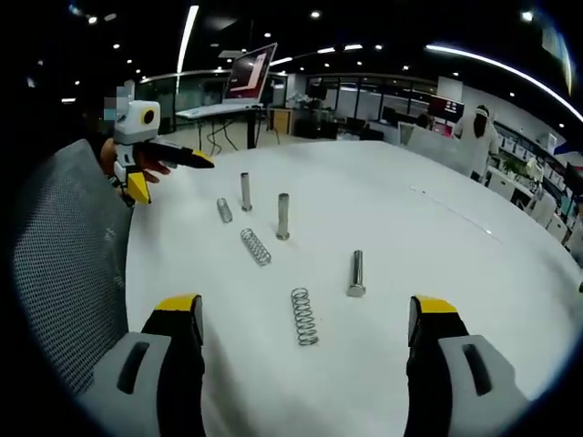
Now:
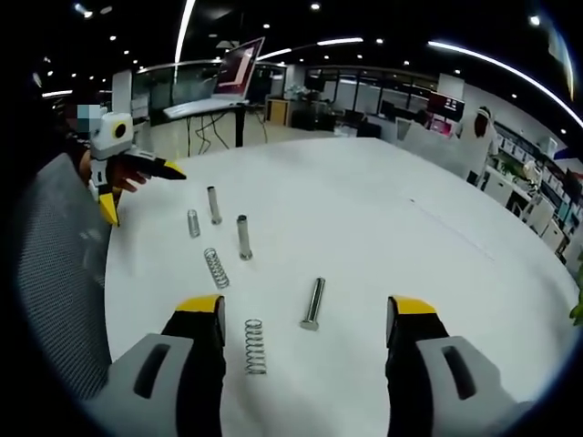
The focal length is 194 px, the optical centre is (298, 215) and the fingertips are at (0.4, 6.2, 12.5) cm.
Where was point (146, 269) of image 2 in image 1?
[174, 253]
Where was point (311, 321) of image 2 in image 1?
[359, 286]
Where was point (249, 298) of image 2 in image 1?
[292, 271]
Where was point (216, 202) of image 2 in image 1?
[248, 189]
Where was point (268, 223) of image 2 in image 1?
[298, 209]
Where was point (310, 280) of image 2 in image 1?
[348, 254]
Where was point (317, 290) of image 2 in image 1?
[357, 260]
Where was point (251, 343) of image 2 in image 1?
[300, 313]
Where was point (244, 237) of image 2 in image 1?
[283, 216]
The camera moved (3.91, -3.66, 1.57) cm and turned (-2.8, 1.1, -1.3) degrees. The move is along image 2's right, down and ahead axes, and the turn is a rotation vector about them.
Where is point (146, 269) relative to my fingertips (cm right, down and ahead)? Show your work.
Match in image 1: (174, 253)
Lens distortion: too large to triangulate
Depth by eye ≈ 18.3 cm
Right of the camera ≈ -19.4 cm
Down from the camera ≈ 6.9 cm
From the fingertips = (right, down, depth) − fingertips = (-19.4, 6.9, 18.3) − (0.4, 6.2, 12.5) = (-19.8, 0.7, 5.8) cm
Between the fingers? no
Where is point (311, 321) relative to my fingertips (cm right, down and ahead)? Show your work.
Match in image 1: (359, 286)
Lens distortion: too large to triangulate
Depth by eye ≈ 15.9 cm
Right of the camera ≈ 1.2 cm
Down from the camera ≈ 9.8 cm
From the fingertips = (right, down, depth) − fingertips = (1.2, 9.8, 15.9) − (0.4, 6.2, 12.5) = (0.8, 3.6, 3.4) cm
Between the fingers? no
